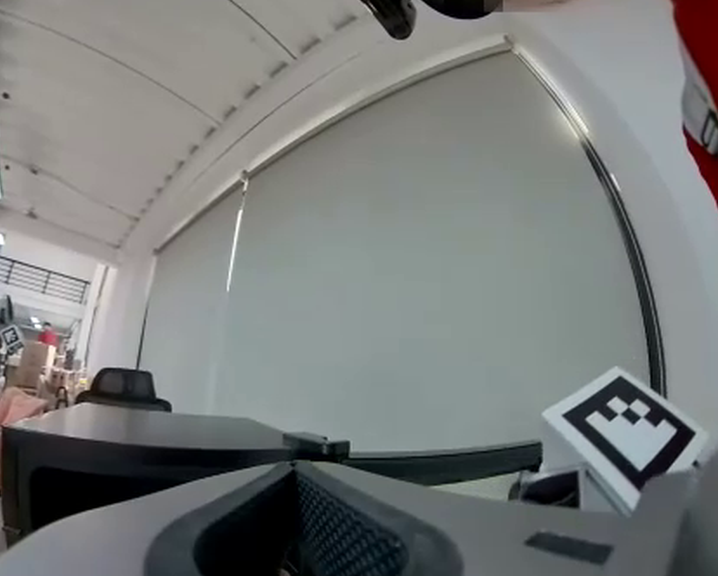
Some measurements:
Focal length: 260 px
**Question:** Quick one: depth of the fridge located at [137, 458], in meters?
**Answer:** 0.162

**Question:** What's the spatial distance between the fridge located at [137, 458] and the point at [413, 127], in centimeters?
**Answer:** 144.0

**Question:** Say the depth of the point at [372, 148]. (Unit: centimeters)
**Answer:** 125.6

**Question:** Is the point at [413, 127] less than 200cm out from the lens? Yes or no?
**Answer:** yes

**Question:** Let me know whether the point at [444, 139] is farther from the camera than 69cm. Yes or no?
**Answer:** yes

